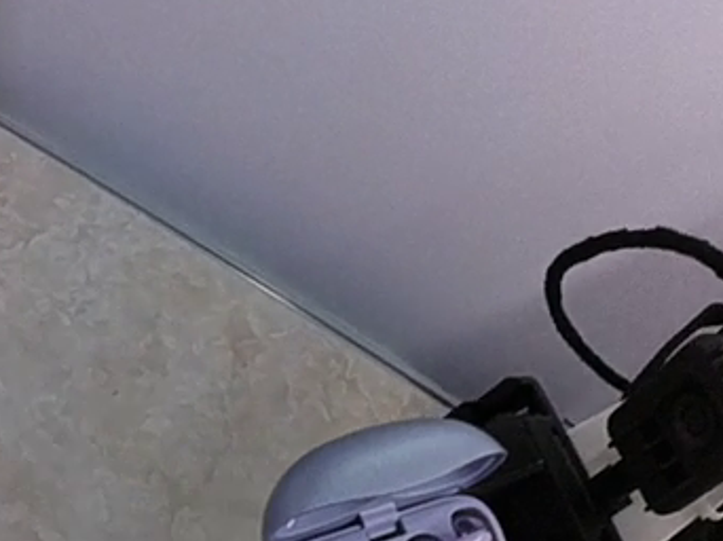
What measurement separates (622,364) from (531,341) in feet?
0.293

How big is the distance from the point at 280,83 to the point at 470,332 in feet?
0.939

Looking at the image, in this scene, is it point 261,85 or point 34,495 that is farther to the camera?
point 261,85

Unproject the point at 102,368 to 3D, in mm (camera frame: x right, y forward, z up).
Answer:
(-184, 506, -68)

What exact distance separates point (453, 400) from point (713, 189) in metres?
0.320

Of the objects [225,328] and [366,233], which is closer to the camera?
[225,328]

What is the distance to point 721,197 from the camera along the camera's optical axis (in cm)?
56.7

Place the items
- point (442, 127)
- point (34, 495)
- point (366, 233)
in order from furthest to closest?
point (366, 233), point (442, 127), point (34, 495)

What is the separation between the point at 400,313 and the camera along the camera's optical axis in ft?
2.341

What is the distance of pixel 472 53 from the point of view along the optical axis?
0.584 metres

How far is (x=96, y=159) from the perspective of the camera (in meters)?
0.741

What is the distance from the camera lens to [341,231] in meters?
0.693

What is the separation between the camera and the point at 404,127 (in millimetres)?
630

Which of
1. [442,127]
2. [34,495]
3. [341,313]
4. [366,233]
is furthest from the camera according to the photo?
[341,313]

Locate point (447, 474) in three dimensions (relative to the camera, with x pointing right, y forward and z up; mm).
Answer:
(20, 164, -45)

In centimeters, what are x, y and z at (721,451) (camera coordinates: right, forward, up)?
(9.5, 17.6, -4.4)

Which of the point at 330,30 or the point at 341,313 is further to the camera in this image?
the point at 341,313

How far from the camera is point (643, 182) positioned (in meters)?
0.585

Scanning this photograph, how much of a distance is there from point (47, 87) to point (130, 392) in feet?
1.279

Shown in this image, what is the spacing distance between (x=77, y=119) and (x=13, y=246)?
0.720 feet

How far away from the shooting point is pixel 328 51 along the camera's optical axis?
61.9 cm

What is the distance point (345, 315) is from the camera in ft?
2.406

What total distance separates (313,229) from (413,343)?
146mm
